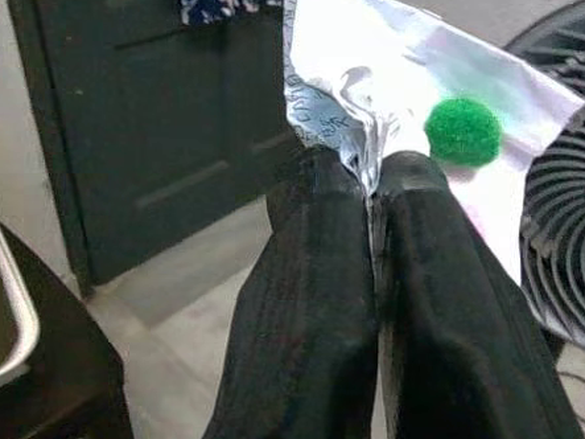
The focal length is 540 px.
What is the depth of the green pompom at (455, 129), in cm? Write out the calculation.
Actual size ≈ 2.0 cm
Edge pixels: (425, 123), (500, 138)
Size in pixels = √((500 - 425)² + (138 - 123)²) = 76 px
Distance from the camera = focal length × actual size / size in pixels = 540 × 2.0 / 76 = 14.2 cm
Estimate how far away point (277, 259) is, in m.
0.067
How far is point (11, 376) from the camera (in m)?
0.396
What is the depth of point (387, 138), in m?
0.100
